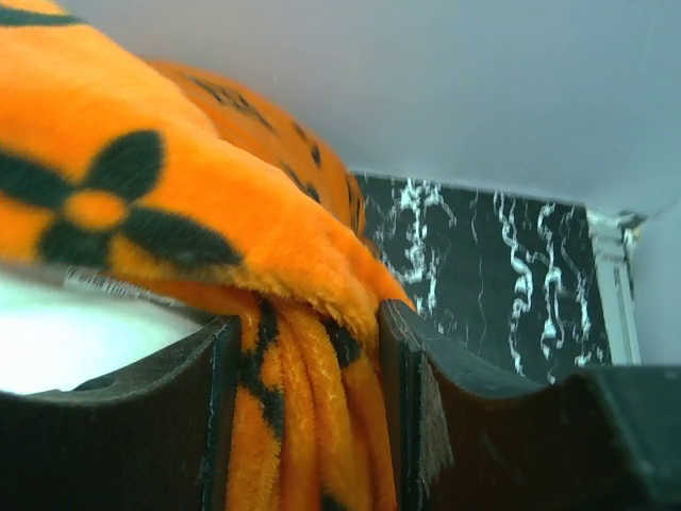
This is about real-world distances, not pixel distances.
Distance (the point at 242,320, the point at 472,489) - 9.1 centimeters.
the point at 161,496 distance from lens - 7.5 centimeters.
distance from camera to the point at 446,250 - 54.0 centimeters.
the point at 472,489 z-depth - 6.6 centimeters.
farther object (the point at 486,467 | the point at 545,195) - The point at 545,195.
